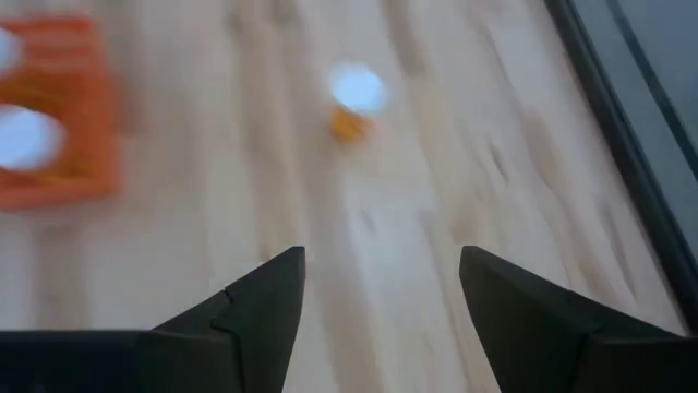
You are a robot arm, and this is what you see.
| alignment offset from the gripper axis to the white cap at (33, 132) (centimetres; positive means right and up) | -22.9, +1.3 |
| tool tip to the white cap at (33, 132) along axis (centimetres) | 14.6 |
